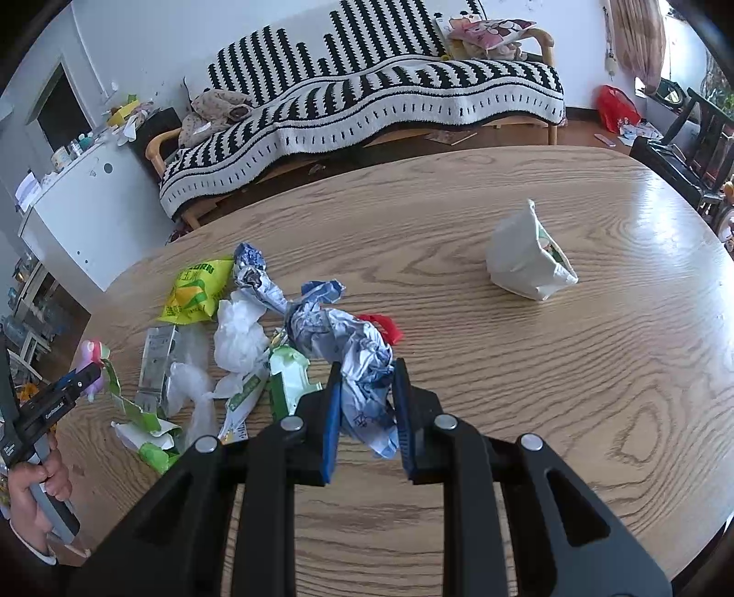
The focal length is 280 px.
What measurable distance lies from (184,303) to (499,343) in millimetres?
283

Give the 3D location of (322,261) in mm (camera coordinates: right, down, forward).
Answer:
(-45, -38, 272)

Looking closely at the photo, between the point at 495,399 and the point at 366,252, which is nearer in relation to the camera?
the point at 495,399

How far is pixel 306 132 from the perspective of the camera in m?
0.779

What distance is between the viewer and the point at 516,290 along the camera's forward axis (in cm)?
18.2

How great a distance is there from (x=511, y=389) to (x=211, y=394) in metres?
0.215

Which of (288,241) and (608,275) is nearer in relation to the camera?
(608,275)

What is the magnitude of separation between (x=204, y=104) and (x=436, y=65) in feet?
3.556

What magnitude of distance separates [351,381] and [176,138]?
1486 mm

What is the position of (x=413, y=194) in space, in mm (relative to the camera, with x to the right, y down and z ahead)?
(51, -121, 302)

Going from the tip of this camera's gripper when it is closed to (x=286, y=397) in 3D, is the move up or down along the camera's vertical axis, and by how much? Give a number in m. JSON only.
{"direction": "down", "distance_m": 0.020}

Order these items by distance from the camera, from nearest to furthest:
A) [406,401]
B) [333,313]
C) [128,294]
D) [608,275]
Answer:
[406,401]
[333,313]
[608,275]
[128,294]

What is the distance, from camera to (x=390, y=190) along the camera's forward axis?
0.318m

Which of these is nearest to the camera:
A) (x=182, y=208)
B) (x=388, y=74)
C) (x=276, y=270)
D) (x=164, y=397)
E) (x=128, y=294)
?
(x=164, y=397)

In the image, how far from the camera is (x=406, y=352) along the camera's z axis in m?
0.192

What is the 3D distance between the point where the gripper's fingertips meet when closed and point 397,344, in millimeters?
72

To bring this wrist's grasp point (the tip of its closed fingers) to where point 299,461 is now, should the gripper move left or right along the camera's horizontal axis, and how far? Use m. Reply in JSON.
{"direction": "left", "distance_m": 0.020}

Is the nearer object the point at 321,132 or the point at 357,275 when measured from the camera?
the point at 357,275

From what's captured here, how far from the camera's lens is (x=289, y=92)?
3.336 ft

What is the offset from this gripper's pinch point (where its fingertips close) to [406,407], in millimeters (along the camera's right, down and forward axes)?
(11, -2, -43)

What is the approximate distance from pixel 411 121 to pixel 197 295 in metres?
0.841

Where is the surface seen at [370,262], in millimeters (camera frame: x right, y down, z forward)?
(2, -35, 254)

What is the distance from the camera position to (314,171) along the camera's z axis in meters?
1.396

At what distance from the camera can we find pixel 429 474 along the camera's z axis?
6.4cm

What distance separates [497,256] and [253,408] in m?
0.210

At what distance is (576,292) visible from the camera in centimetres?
17.8

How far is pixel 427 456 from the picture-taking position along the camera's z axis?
6.7cm
